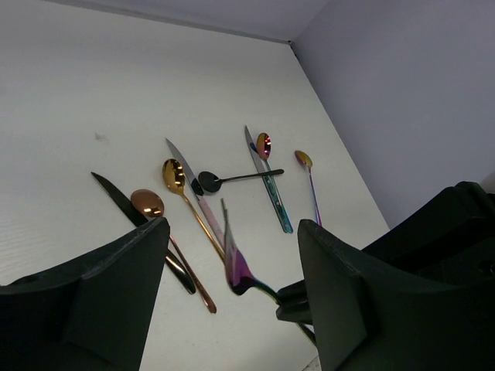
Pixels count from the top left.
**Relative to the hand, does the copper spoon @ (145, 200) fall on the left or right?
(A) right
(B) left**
(B) left

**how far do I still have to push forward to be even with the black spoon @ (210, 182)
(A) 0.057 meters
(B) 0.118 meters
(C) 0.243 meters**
(C) 0.243 meters

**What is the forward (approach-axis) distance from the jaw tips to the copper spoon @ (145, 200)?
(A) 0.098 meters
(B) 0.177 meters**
(B) 0.177 meters

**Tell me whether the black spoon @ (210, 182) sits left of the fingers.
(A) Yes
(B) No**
(A) Yes

